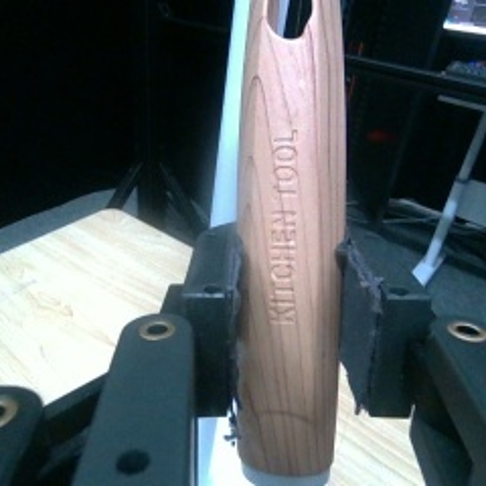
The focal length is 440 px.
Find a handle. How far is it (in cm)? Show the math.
Location: (292, 124)
Edge pixels: (242, 235), (342, 239)
Size in the image = sqrt((342 - 242)**2 + (239 - 235)**2) = 100 px
True size ~ 2.2 cm
Distance from the camera = focal length * true size / size in the image = 440 * 2.2 / 100 = 9.7 cm
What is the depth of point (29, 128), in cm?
144.9
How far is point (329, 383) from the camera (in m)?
0.098
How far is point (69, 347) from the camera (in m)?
0.452
